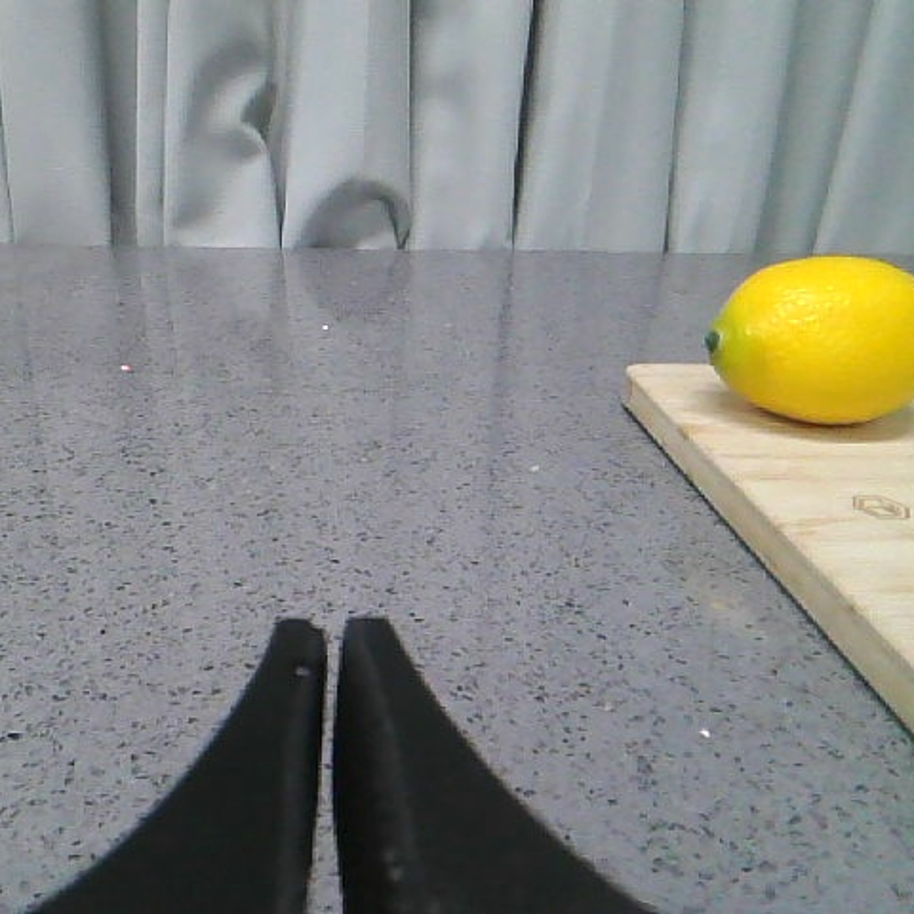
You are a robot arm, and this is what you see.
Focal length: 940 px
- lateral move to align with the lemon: 182 millimetres right
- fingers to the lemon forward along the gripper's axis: 228 millimetres
